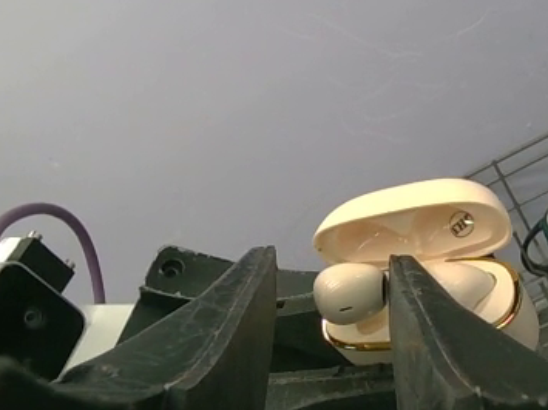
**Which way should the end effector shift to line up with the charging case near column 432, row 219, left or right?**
right

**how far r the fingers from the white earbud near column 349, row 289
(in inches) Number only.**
0.3

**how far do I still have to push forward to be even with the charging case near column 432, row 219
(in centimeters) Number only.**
0.8

